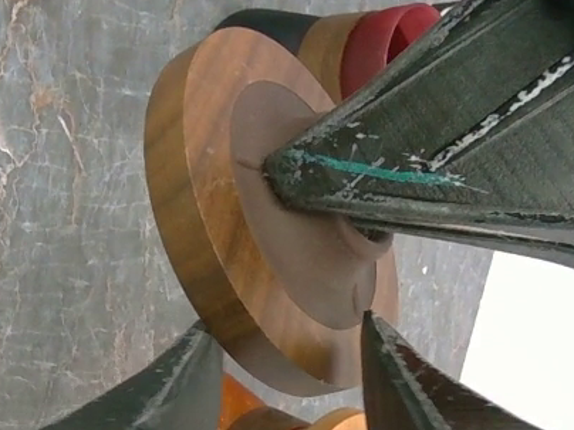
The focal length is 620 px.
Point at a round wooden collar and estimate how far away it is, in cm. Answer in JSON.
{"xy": [284, 274], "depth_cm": 13.9}
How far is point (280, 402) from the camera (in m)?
0.484
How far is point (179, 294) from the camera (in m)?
0.393
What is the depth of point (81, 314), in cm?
34.3
